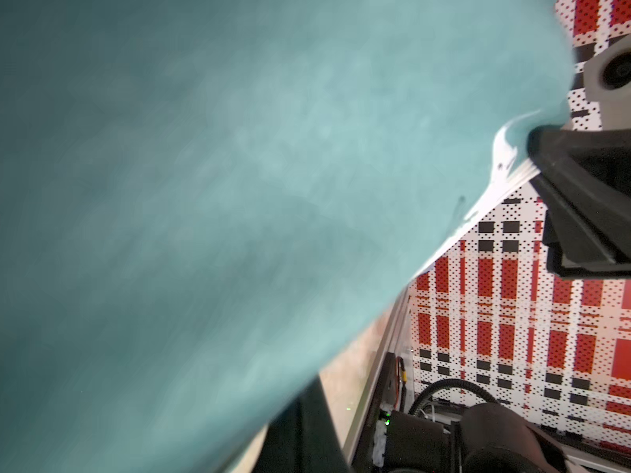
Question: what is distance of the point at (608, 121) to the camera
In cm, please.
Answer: About 18.9 cm

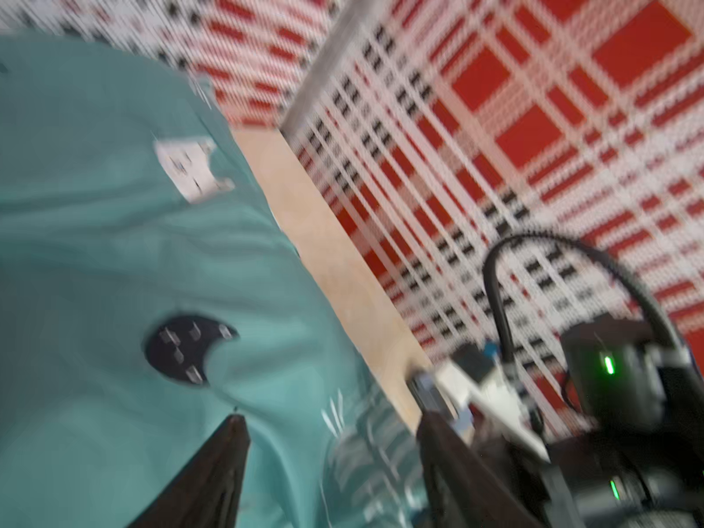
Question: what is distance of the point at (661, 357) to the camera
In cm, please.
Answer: About 21.6 cm

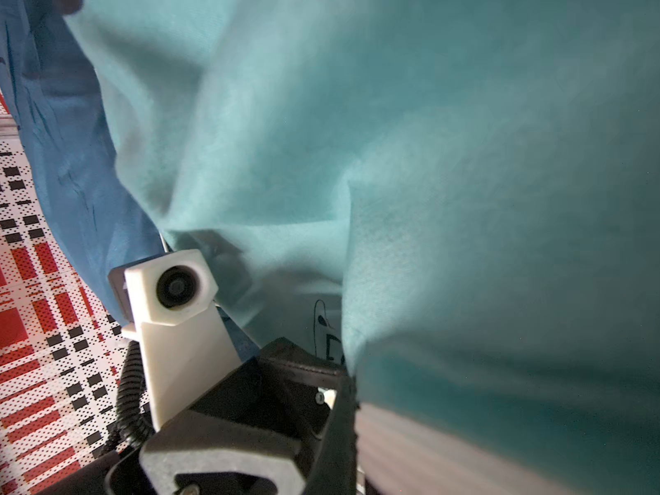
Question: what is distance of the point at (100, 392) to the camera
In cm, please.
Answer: About 68.3 cm

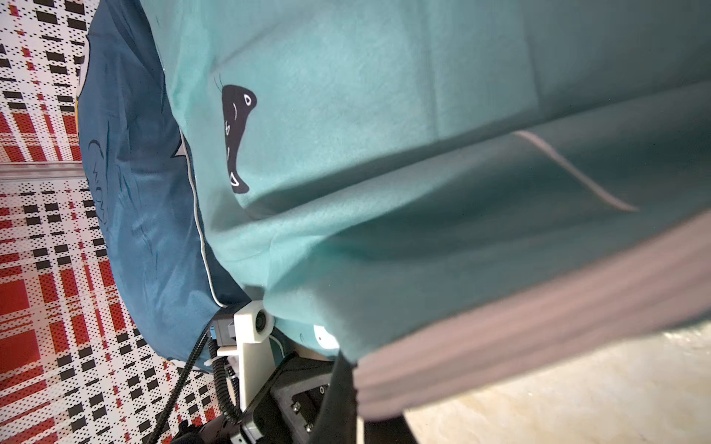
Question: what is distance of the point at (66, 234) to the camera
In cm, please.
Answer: About 66.9 cm

